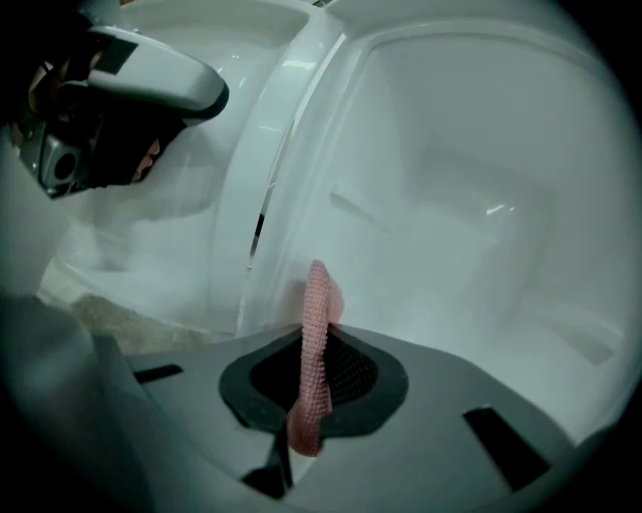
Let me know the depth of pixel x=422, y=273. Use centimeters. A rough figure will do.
18 cm

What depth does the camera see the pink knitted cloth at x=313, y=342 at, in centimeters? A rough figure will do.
8 cm

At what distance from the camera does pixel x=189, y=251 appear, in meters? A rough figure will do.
0.12 m

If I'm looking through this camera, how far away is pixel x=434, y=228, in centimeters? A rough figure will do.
17 cm

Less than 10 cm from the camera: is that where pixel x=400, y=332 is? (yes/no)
no

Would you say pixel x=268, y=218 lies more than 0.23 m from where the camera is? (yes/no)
no

